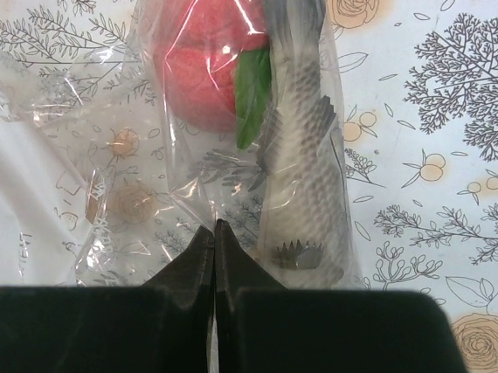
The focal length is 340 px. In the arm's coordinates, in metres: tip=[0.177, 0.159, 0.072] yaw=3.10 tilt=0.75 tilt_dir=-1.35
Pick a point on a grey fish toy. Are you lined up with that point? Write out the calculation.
Grey fish toy: pixel (304, 243)
Going straight down, the gripper lands at: (241, 201)
Gap right in the picture ~ 0.038 m
Gap up in the picture ~ 0.000 m
Picture right, in the arm's axes = (cos(yaw), sin(yaw)) = (cos(3.10), sin(3.10)) = (-0.999, 0.042)
Picture up, in the arm's axes = (-sin(yaw), cos(yaw)) = (-0.042, -0.999)
Move = gap right * picture right + gap up * picture up = 0.038 * (-0.999, 0.042) + 0.000 * (-0.042, -0.999) = (-0.038, 0.002) m
New position = tip + move = (0.177, 0.159) + (-0.038, 0.002) = (0.139, 0.161) m
Length of the move = sqrt((-0.038)**2 + 0.002**2) = 0.038 m
Lined up (within 0.02 m)? 0.038 >= 0.02, so no
